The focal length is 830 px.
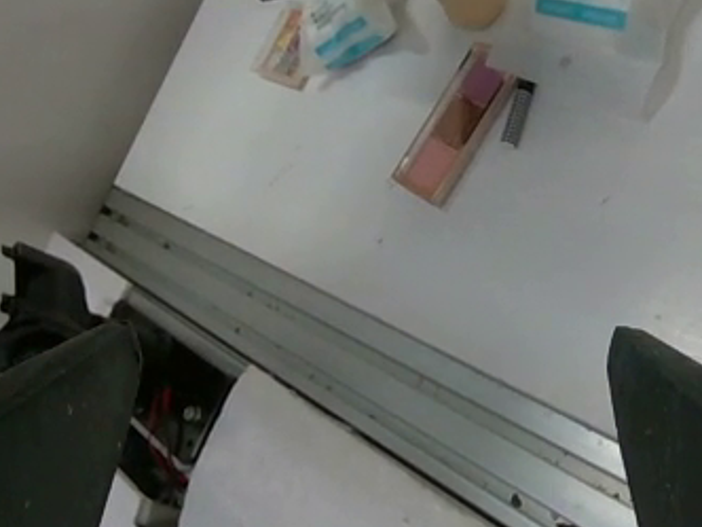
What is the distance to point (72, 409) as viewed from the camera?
0.12m

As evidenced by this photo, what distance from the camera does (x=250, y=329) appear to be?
0.62m

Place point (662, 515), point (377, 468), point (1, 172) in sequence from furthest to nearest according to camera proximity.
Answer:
point (1, 172) > point (377, 468) > point (662, 515)

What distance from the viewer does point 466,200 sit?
19.76 inches

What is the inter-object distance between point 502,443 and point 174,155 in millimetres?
472

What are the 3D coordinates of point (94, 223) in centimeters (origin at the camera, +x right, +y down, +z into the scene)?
(-27.0, -4.3, 89.3)

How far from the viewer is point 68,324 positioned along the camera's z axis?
57.0 centimetres

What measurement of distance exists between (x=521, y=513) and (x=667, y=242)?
0.15 metres

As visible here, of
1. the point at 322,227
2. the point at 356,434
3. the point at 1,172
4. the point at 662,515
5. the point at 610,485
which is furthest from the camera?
the point at 1,172

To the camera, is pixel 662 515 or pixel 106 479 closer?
pixel 662 515

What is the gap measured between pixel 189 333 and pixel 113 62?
1.170 ft

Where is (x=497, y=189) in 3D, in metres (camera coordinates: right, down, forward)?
(0.087, -0.044, 0.486)

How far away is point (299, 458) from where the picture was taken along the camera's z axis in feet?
1.69

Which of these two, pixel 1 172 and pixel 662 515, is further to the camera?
pixel 1 172

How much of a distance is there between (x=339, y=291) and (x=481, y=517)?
187mm

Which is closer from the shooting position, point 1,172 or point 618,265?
point 618,265

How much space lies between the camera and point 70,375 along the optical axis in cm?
12.4

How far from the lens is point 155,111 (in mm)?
849

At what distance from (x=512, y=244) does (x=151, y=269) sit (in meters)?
0.40

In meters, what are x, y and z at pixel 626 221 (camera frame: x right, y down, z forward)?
(0.142, -0.022, 0.418)

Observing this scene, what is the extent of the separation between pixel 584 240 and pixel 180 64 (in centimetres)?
53.5

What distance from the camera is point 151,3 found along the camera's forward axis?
2.873 feet

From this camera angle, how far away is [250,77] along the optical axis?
73.5 centimetres
